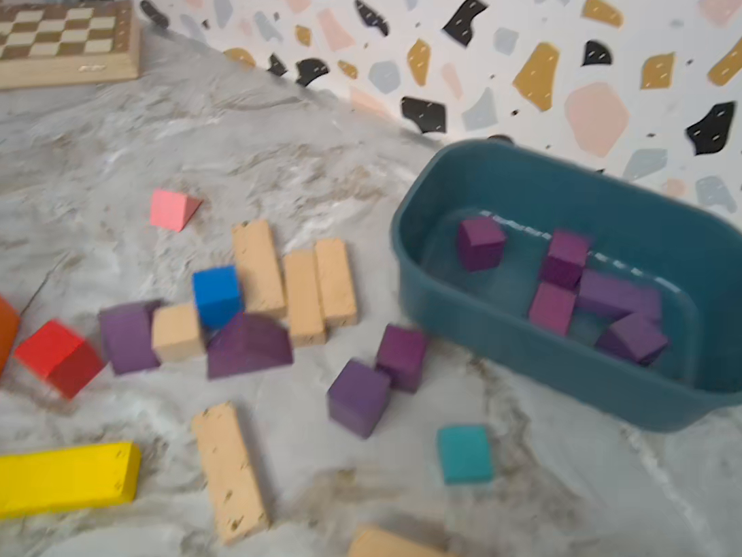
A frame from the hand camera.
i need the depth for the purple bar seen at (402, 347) About 297 millimetres
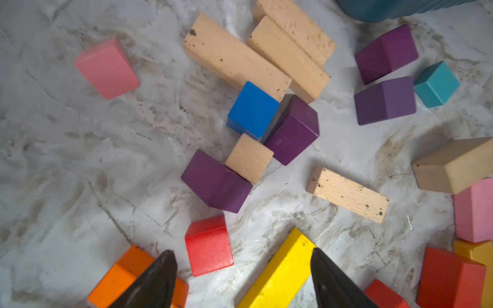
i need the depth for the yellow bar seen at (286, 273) About 143 millimetres
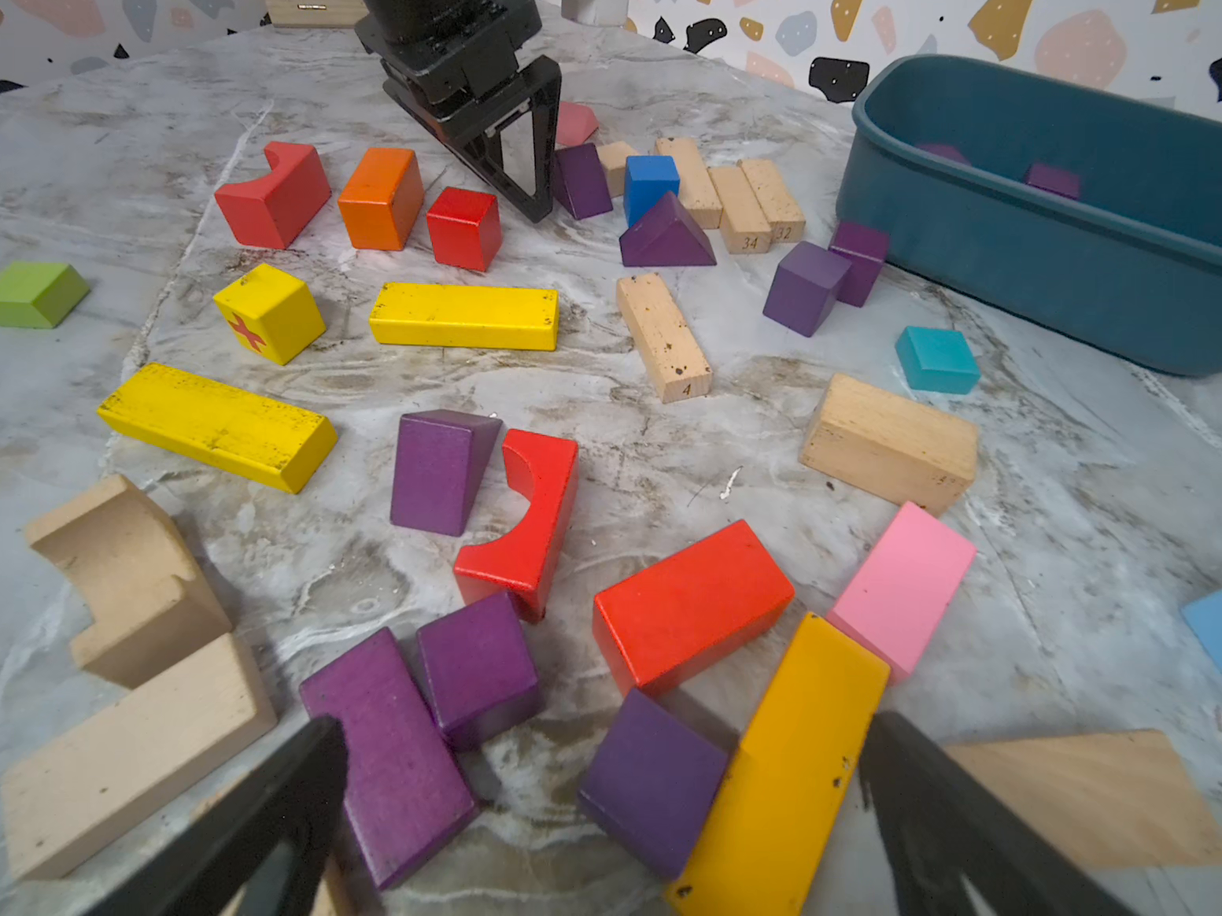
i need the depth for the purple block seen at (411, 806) About 142 millimetres
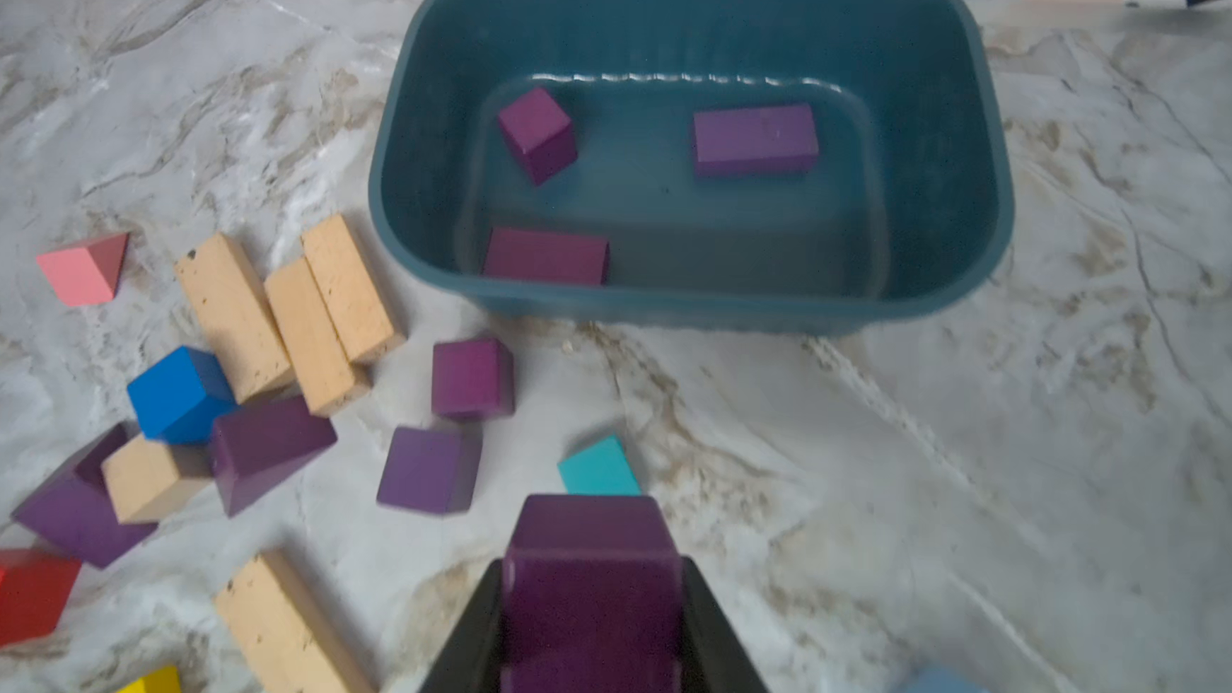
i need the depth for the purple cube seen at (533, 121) About 239 millimetres
